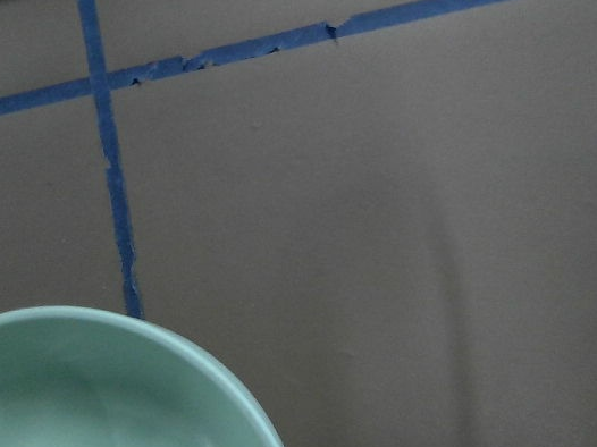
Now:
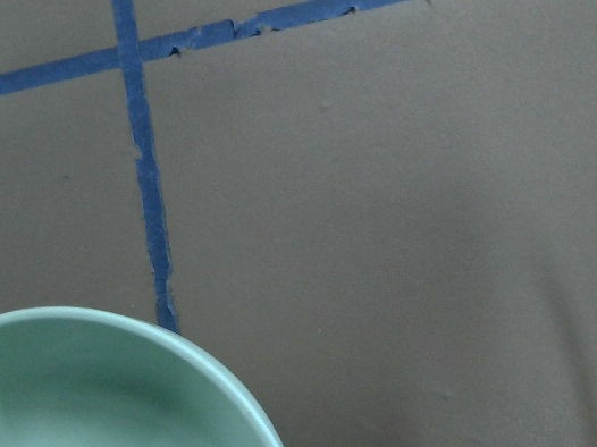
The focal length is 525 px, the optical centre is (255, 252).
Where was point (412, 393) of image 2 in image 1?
[324, 352]
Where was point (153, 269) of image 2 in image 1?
[121, 257]
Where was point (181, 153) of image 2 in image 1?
[142, 164]
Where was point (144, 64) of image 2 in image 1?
[111, 91]
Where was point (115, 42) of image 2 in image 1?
[87, 74]
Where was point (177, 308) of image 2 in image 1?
[140, 288]
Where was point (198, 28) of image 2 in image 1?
[154, 63]
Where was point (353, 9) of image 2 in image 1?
[277, 49]
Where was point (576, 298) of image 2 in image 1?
[448, 276]
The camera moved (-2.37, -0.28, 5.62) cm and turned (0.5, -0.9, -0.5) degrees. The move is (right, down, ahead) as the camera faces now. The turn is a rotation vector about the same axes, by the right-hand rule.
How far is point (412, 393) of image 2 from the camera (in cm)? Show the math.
Same point in image 1: (324, 352)
Lens distortion: small
With the camera's turn undone = (324, 352) rotated by (-0.5, 0.9, 0.5) degrees = (332, 358)
Parallax in x = 332 − 412 = -80 px
Pixels from centre = 332 − 255 = 77 px
Depth = (focal length × move right − pixels from centre × move ahead) / parallax = (525 × (-2.37) − 77 × 5.62) / (-80) = (-1244.25 − 432.74) / (-80) = -1676.99 / (-80) = 21.0 cm
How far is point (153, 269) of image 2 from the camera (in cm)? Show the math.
Same point in image 1: (121, 257)
Lens distortion: small
With the camera's turn undone = (121, 257) rotated by (-0.5, 0.9, 0.5) degrees = (130, 260)
Parallax in x = 130 − 153 = -23 px
Pixels from centre = 130 − 255 = -125 px
Depth = (focal length × move right − pixels from centre × move ahead) / parallax = (525 × (-2.37) − (-125) × 5.62) / (-23) = (-1244.25 − (-702.5)) / (-23) = -541.75 / (-23) = 23.6 cm
